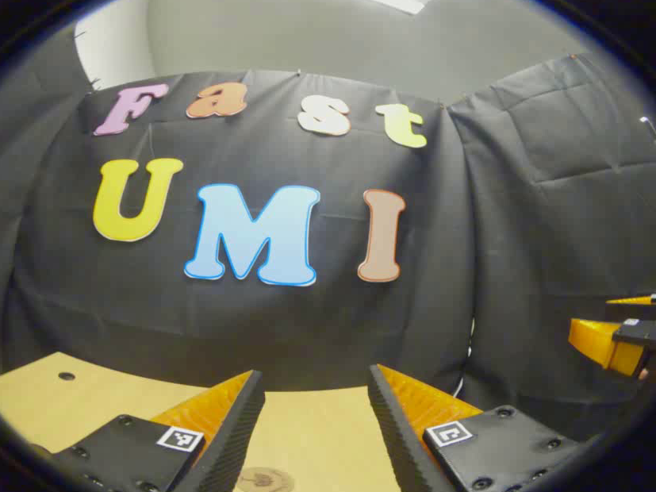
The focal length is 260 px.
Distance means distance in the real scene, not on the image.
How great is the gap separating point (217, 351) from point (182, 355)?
5.06 inches

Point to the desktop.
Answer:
[44, 397]

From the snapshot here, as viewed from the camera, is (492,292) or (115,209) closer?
(115,209)

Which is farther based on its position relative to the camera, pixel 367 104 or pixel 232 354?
pixel 367 104

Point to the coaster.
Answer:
[266,482]

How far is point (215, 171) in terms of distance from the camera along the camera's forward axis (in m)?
0.79

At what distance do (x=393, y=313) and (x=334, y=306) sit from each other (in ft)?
0.76

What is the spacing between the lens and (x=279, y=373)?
72.0 cm

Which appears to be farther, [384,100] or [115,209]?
[384,100]

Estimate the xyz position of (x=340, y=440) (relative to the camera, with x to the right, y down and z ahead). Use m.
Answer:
(0.040, 0.514, 0.429)

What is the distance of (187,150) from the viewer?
2.558 ft

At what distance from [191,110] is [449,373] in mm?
1711

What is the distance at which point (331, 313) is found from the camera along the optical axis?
804 mm

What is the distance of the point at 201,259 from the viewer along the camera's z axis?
0.71 metres

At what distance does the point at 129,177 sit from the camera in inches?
27.86

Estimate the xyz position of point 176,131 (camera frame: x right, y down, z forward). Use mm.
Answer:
(-588, -527, 780)

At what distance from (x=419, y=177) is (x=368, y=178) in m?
0.23

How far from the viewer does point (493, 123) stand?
33.82 inches

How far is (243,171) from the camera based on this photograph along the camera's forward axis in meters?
0.81
